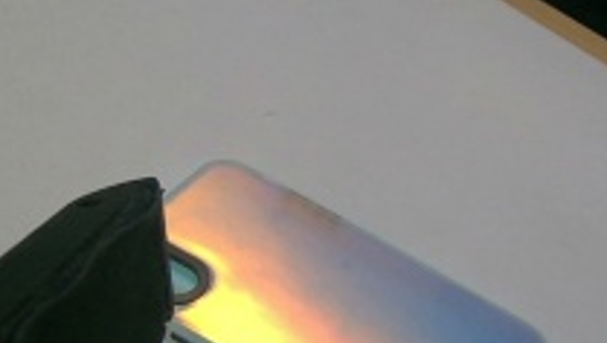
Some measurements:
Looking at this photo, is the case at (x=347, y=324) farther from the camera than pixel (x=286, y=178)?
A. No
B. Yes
A. No

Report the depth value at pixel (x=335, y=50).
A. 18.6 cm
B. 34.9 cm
B. 34.9 cm

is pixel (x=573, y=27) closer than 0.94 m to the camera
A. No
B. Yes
B. Yes

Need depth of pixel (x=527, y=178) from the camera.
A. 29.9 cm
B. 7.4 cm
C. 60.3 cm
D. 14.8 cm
A. 29.9 cm

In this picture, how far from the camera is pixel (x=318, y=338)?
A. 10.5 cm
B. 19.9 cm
B. 19.9 cm

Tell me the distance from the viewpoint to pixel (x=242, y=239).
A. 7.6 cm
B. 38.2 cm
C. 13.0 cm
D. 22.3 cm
D. 22.3 cm

